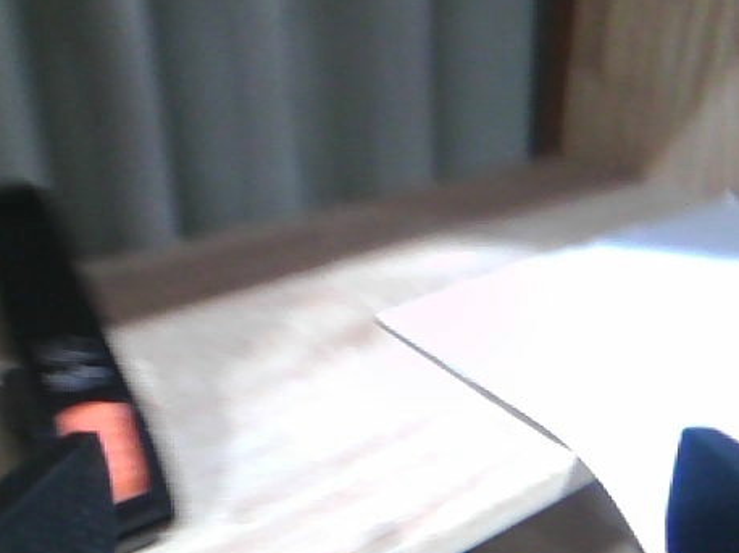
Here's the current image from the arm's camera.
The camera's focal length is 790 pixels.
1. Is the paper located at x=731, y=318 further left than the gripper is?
no
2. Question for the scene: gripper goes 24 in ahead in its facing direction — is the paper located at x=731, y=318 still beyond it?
no
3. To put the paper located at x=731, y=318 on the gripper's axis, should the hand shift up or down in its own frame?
down
